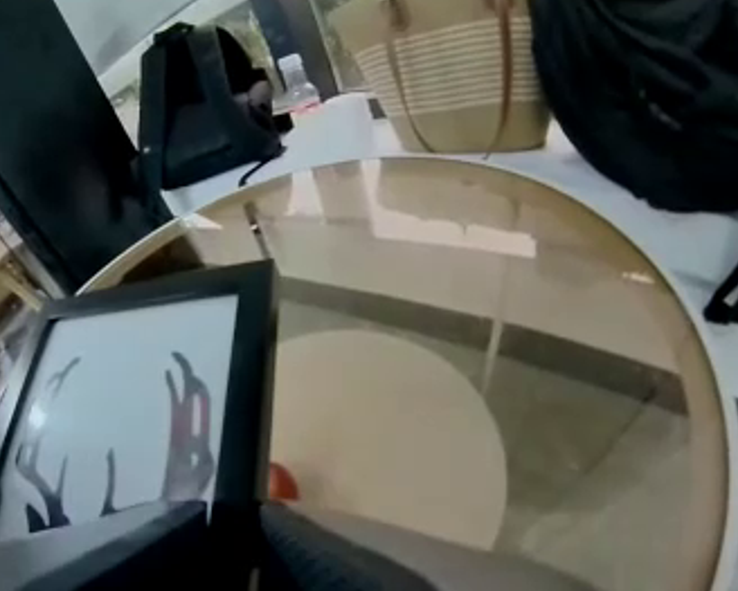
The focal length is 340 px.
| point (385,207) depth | 0.437 meters. |
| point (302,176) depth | 0.452 meters. |
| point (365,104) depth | 0.593 meters. |
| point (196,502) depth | 0.087 meters. |
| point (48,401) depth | 0.103 meters. |
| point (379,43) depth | 0.469 meters. |
